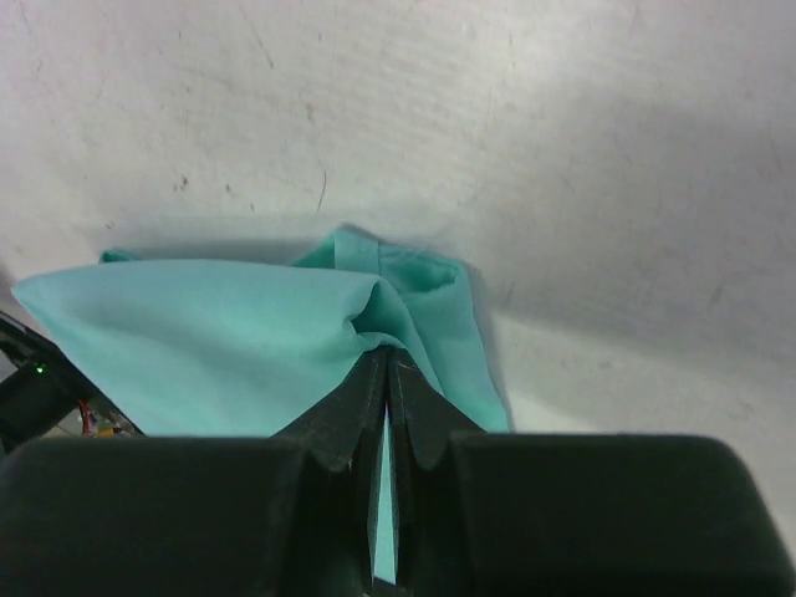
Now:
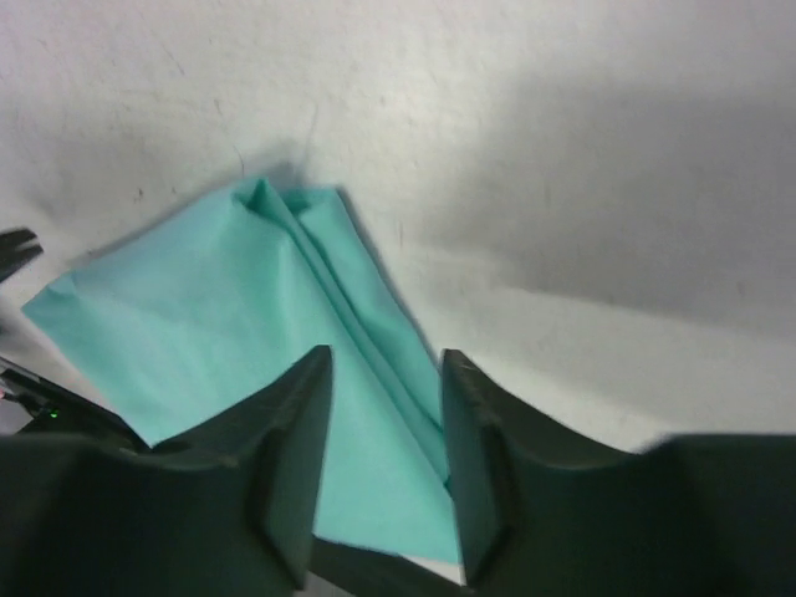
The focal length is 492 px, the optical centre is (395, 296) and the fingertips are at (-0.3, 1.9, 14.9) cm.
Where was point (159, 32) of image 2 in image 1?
[251, 13]
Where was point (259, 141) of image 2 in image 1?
[355, 161]
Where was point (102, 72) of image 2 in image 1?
[162, 42]
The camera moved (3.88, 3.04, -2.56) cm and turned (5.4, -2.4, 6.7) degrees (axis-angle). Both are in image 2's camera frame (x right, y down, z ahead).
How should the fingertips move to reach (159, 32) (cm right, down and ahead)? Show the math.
In image 1: (251, 13)
Lens distortion: small
With the camera's turn undone = (251, 13) rotated by (-5.4, 2.4, -6.7) degrees = (252, 91)
Shift in x = 252 - 159 = 93 px
Pixels from centre = 252 - 395 = -143 px
Depth = (focal length · move right - pixels from centre · move ahead) / shift = (492 · 3.88 - (-143) · (-2.56)) / 93 = (1908.96 - 366.08) / 93 = 1542.88 / 93 = 16.6 cm
Right of the camera ≈ -8.1 cm
Down from the camera ≈ -9.0 cm
Offset = (right, down, depth) - fingertips = (-8.1, -9.0, 16.6) - (-0.3, 1.9, 14.9) = (-7.8, -10.9, 1.7) cm
If I closed now, would that point be between the fingertips? no
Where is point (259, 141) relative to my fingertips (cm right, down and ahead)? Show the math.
In image 1: (355, 161)
Lens distortion: small
With the camera's turn undone = (355, 161) rotated by (-5.4, 2.4, -6.7) degrees = (364, 214)
Shift in x = 364 - 259 = 105 px
Pixels from centre = 364 - 395 = -31 px
Depth = (focal length · move right - pixels from centre · move ahead) / shift = (492 · 3.88 - (-31) · (-2.56)) / 105 = (1908.96 - 79.36) / 105 = 1829.6 / 105 = 17.4 cm
Right of the camera = (x - centre x) · depth / focal length = (259 - 395) · 17.4 / 492 = -4.8 cm
Down from the camera = (y - centre y) · depth / focal length = (141 - 296) · 17.4 / 492 = -5.5 cm
Offset = (right, down, depth) - fingertips = (-4.8, -5.5, 17.4) - (-0.3, 1.9, 14.9) = (-4.5, -7.4, 2.5) cm
If I closed now, would that point be between the fingertips? no
